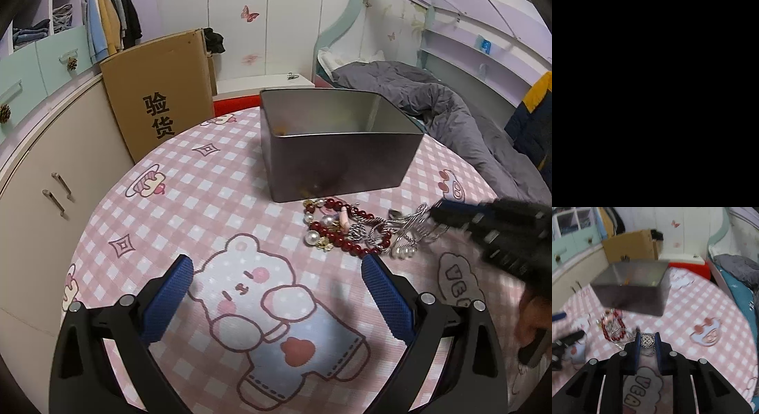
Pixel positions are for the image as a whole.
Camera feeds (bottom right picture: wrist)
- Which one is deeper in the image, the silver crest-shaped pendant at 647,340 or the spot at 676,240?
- Probably the spot at 676,240.
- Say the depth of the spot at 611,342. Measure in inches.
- About 5.8 inches from the camera.
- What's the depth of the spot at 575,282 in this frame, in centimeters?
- Maybe 56.0 centimeters.
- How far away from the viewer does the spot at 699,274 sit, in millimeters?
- 1181 millimeters or so.
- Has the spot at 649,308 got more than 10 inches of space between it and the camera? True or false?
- False
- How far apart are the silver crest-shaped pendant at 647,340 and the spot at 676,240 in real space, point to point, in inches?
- Close to 60.2 inches.
